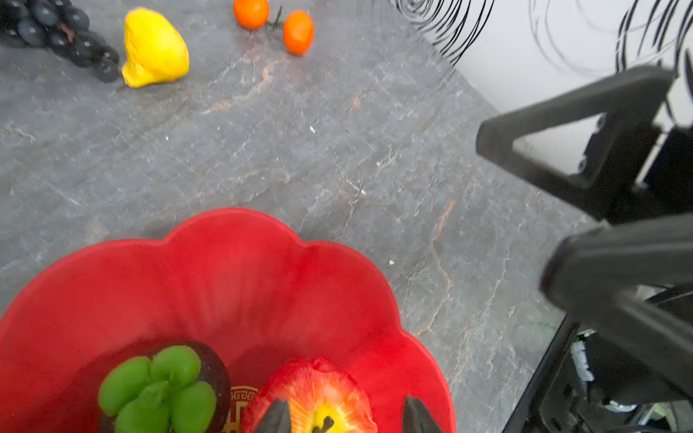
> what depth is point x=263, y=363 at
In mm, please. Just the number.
221
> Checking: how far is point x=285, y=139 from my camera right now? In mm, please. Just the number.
339
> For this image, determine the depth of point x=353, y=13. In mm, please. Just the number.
536
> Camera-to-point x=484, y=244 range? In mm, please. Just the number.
363
